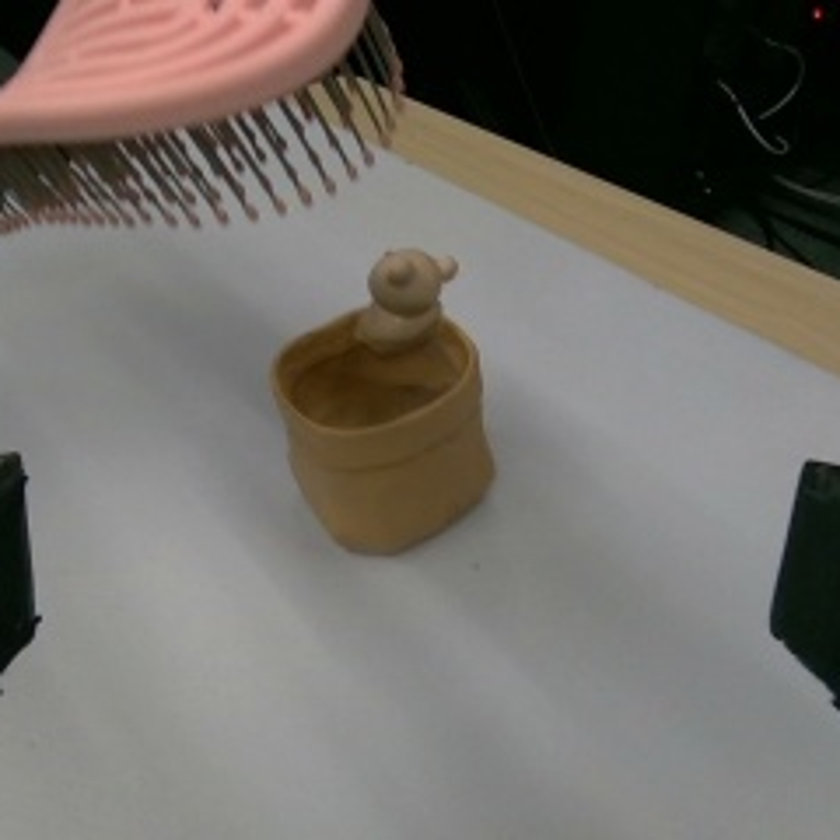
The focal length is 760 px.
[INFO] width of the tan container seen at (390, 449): 0.073 metres
